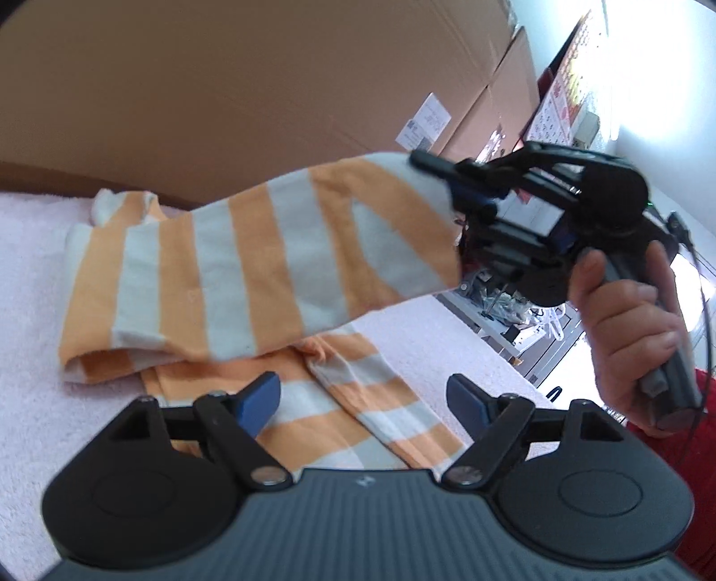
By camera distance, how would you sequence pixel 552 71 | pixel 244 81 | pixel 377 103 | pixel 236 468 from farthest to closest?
pixel 552 71 → pixel 377 103 → pixel 244 81 → pixel 236 468

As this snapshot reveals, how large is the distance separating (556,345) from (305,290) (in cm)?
232.7

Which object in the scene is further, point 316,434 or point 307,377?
point 307,377

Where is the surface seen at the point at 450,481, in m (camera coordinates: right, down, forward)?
(0.017, 0.038, 0.060)

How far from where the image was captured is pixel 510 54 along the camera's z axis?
0.44m

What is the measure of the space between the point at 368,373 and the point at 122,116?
0.29 meters

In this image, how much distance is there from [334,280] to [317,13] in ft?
0.89

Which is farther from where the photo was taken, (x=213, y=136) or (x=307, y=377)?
(x=213, y=136)

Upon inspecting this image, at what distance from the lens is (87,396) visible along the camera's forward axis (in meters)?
0.10

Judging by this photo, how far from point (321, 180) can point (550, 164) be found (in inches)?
5.14

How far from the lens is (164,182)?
26.8 cm

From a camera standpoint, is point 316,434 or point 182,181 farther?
point 182,181

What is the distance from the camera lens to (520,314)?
722mm

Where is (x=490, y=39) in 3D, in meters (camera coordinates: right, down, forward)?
(0.194, -0.409, 0.386)

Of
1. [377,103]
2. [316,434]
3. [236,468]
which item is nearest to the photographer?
[236,468]

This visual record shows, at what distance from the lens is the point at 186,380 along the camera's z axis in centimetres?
14.2

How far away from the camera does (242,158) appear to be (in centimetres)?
30.7

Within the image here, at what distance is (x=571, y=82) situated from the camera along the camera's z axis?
0.71 metres

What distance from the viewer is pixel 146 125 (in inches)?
8.43

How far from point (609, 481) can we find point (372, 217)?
0.15 metres

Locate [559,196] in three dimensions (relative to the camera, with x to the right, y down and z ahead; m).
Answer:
(0.113, -0.060, 0.169)

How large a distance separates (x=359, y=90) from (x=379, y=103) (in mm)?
38

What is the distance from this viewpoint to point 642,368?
5.19 inches
